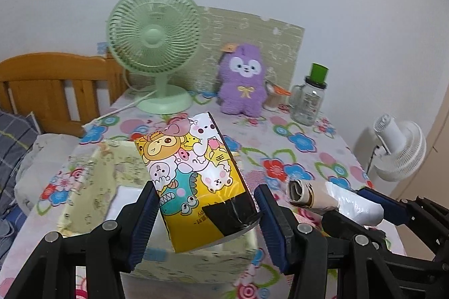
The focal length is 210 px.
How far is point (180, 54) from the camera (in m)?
0.433
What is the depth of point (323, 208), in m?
0.115
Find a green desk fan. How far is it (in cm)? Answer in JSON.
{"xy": [153, 35], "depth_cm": 38.0}
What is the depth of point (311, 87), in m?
0.532
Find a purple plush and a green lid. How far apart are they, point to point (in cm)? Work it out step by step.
Purple plush: pixel (241, 71), depth: about 55.3 cm
Green lid: pixel (318, 74), depth: about 51.0 cm
Difference across the image: about 22.0 cm
Depth difference = 55.3 - 51.0 = 4.3 cm
Total distance = sqrt(difference across the image^2 + depth difference^2) = sqrt(22.0^2 + 4.3^2) = 22.4 cm
